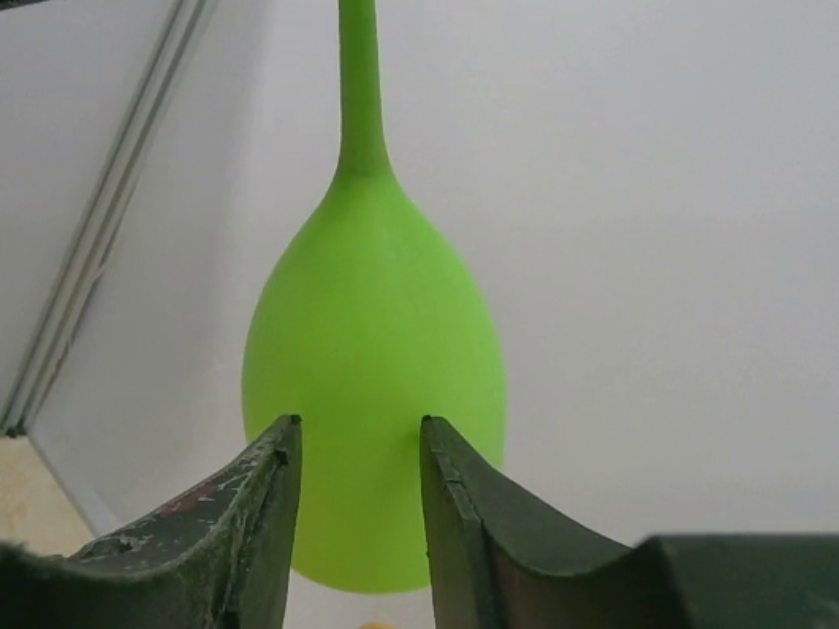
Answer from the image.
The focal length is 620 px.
1. you're the gripper. is the green stem less than 2.7 centimetres from your fingertips?
No
